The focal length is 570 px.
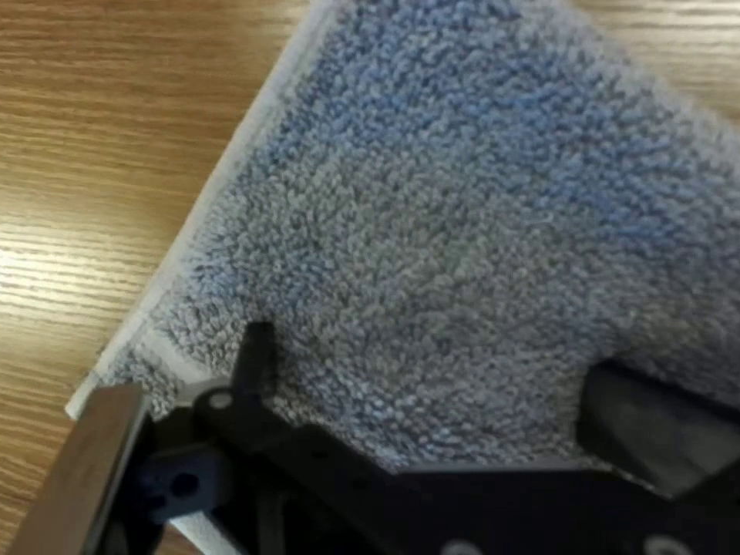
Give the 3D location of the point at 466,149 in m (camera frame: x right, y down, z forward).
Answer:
(0.024, -0.032, 0.145)

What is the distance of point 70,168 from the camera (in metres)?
0.187

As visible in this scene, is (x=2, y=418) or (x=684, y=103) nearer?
(x=684, y=103)

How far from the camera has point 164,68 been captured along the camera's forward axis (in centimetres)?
17.2

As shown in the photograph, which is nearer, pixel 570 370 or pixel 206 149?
pixel 570 370

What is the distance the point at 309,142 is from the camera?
5.97 inches

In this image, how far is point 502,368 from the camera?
0.150 m

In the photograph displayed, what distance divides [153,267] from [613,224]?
0.454ft

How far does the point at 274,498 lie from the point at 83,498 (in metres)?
0.029

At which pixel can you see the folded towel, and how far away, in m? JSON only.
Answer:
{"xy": [458, 247], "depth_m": 0.149}

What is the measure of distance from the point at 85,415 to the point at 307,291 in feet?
0.225

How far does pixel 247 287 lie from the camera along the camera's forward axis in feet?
0.529

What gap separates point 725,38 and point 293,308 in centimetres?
12.3

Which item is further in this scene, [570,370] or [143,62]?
[143,62]

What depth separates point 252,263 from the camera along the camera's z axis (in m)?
0.160

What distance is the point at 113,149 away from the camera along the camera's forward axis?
0.181 m

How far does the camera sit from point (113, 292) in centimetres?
19.0

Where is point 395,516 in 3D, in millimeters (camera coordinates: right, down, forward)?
(3, 32, 75)
